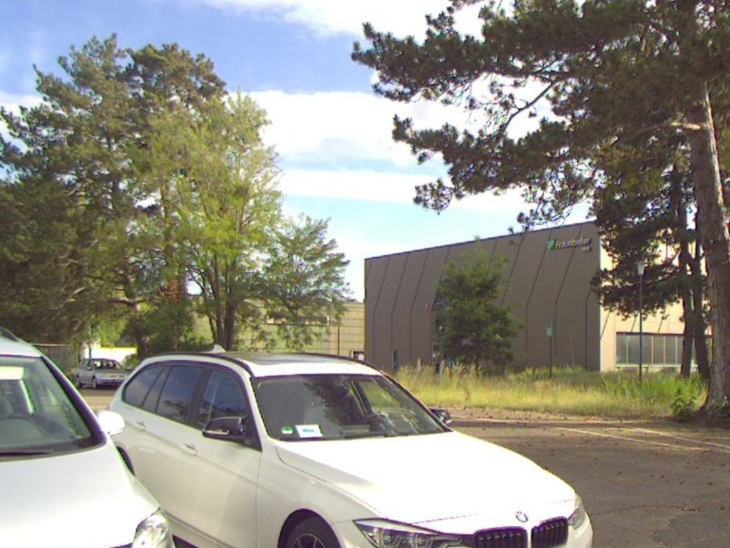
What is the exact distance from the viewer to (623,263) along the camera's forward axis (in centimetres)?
4478

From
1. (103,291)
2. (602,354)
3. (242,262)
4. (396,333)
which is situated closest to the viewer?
(242,262)

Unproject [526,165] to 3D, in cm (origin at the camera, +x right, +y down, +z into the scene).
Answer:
(262, -168, 1441)

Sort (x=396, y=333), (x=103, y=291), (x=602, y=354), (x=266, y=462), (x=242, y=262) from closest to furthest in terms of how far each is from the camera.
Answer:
(x=266, y=462)
(x=242, y=262)
(x=103, y=291)
(x=602, y=354)
(x=396, y=333)

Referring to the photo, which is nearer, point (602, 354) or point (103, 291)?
point (103, 291)

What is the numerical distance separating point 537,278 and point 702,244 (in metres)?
43.4

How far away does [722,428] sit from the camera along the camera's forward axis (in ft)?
49.3

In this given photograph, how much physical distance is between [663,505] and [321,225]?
36.5 m

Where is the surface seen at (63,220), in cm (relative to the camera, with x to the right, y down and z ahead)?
(-1460, -245, 4332)

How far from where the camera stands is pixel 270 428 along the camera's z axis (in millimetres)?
5385

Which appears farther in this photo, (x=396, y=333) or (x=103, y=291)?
(x=396, y=333)

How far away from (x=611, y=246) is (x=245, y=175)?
21395 mm

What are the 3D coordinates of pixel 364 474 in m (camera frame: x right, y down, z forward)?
(0.00, 1.02, 4.60)

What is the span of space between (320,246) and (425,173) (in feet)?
83.2

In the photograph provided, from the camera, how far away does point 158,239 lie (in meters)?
51.2

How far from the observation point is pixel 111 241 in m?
42.2

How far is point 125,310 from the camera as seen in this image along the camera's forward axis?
51254 millimetres

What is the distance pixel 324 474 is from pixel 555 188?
9122mm

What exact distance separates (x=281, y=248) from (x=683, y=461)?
3431 cm

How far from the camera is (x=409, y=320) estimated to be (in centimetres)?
7318

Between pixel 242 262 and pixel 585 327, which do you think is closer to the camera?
pixel 242 262

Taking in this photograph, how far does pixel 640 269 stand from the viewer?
43094 millimetres

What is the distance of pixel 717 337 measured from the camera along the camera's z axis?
1749 centimetres
